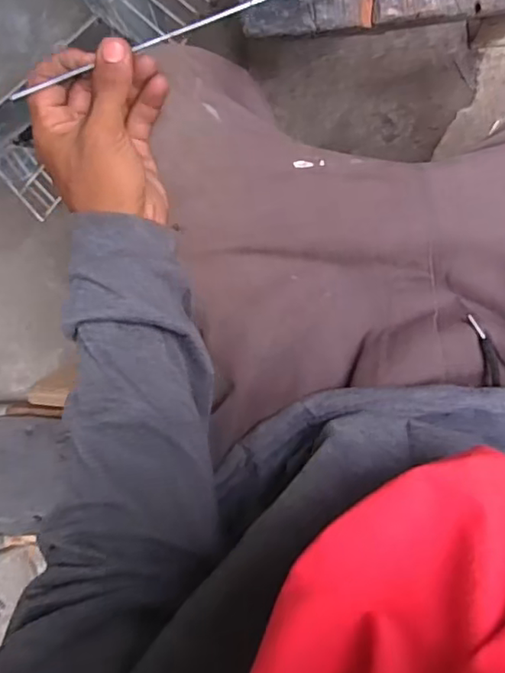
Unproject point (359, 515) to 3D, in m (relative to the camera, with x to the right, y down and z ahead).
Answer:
(0.047, 0.074, 0.258)

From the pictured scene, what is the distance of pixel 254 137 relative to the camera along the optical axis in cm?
41.3

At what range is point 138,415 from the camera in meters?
0.360

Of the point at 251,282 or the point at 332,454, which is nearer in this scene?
the point at 332,454

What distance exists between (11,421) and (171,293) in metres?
0.289

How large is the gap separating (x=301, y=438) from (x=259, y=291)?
0.359 ft

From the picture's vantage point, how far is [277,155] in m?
0.408

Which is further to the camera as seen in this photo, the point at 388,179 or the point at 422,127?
the point at 422,127

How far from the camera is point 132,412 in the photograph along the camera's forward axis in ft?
1.182

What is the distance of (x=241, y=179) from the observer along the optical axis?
0.408 metres

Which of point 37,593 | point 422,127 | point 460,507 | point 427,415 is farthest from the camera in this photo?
point 422,127

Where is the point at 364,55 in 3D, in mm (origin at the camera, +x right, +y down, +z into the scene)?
(151, -382, 724)

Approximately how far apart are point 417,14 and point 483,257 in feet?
0.581

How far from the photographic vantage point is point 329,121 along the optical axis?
2.551 ft

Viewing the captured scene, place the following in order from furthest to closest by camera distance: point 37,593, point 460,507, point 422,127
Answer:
1. point 422,127
2. point 37,593
3. point 460,507

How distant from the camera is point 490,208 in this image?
1.257ft

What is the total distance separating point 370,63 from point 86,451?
0.627 meters

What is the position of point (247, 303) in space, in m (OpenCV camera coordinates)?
(-0.003, -0.026, 0.414)

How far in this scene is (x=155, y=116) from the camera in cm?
40.3

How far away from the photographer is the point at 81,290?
0.369 m

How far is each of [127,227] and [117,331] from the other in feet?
0.221

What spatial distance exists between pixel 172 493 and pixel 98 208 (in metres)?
0.178

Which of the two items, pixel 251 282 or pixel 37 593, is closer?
pixel 37 593
